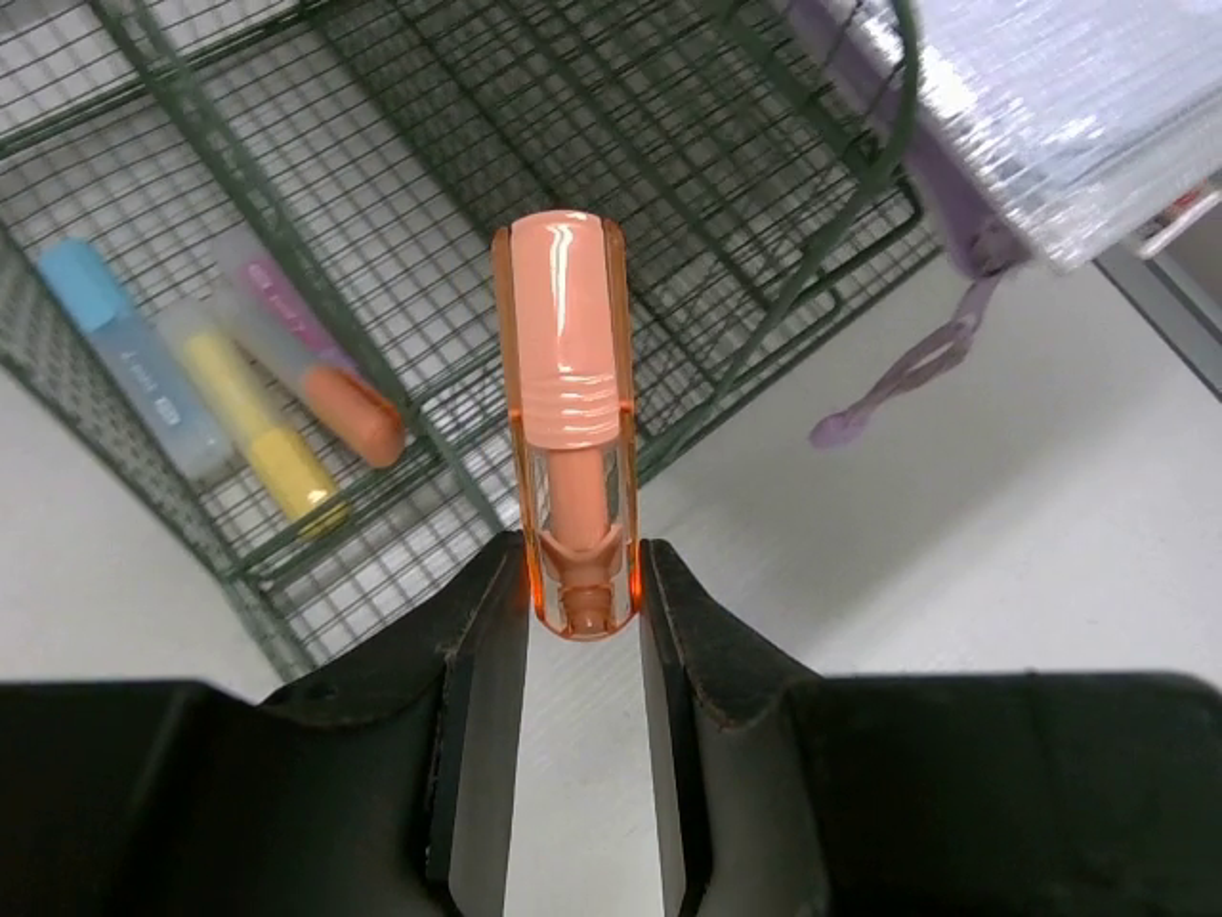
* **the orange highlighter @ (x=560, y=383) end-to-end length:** 8 cm
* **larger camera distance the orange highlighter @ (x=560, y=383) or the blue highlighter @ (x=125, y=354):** the blue highlighter
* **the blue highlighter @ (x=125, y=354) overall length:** 12 cm
